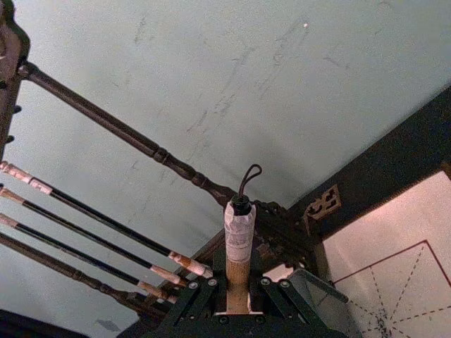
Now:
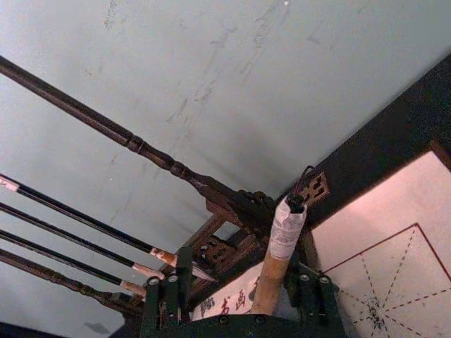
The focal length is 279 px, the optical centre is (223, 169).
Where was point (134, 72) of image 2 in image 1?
[158, 85]
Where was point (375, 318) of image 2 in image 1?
[383, 329]
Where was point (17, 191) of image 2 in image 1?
[50, 194]
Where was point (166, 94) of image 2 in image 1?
[188, 105]
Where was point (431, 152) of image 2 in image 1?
[442, 172]
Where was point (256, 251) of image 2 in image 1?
[269, 259]
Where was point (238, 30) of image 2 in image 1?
[259, 49]
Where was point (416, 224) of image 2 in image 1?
[425, 241]
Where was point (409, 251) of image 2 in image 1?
[417, 267]
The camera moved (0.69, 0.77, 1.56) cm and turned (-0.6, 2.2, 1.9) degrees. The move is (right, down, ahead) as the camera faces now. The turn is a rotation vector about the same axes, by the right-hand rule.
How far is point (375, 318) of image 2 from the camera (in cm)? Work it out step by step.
Same point in image 1: (383, 329)
Lens distortion: small
Without the rotation = (383, 329) rotated by (0.6, -2.2, -1.9) degrees = (373, 317)
Shift in x = 373 - 375 = -2 px, too small to triangulate
Depth: about 19.6 cm
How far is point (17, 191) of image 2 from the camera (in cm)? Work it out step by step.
Same point in image 1: (50, 194)
Lens distortion: small
Without the rotation = (50, 194) rotated by (0.6, -2.2, -1.9) degrees = (36, 198)
Shift in x = 36 - 17 = 19 px
Pixels from centre = 36 - 223 = -187 px
Depth = (focal length * move right - pixels from centre * move ahead) / shift = (279 * 0.69 - (-187) * 1.56) / 19 = (192.51 - (-291.72)) / 19 = 484.23 / 19 = 25.5 cm
